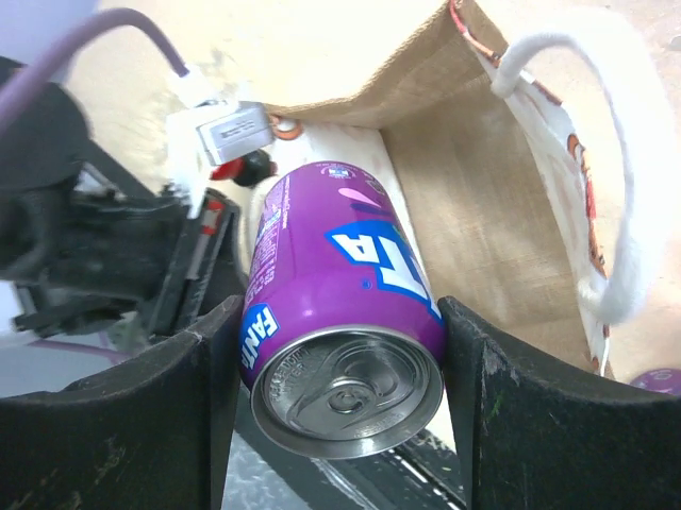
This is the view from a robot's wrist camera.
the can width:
5.7 centimeters
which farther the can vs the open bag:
The open bag
